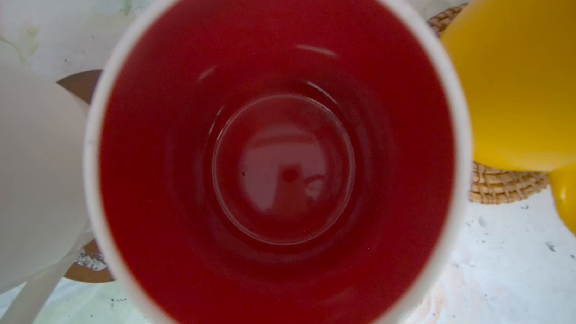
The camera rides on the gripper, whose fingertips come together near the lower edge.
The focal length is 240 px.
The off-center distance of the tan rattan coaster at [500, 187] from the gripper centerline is 0.120 metres right.
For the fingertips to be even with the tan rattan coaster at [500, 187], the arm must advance 0.049 metres.
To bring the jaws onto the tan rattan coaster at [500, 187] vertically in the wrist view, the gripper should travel 0.021 metres up.
